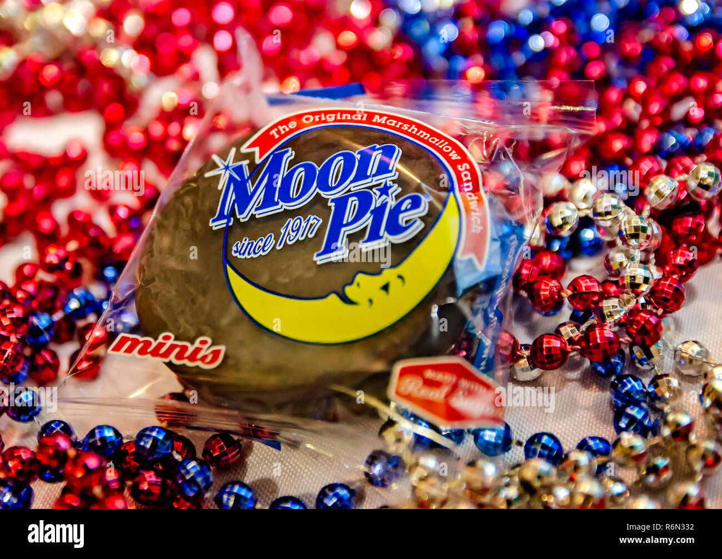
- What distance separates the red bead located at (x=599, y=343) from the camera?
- about 7.2 inches
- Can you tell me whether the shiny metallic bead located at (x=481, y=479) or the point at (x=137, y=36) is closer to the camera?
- the shiny metallic bead located at (x=481, y=479)
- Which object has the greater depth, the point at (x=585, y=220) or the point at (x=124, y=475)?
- the point at (x=585, y=220)
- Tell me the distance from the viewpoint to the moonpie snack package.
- about 6.9 inches
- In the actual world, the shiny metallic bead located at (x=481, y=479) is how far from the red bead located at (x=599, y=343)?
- about 1.3 inches
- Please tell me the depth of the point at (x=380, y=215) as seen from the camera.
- about 6.9 inches
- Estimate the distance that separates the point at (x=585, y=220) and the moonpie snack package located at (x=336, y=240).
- about 2.2 inches
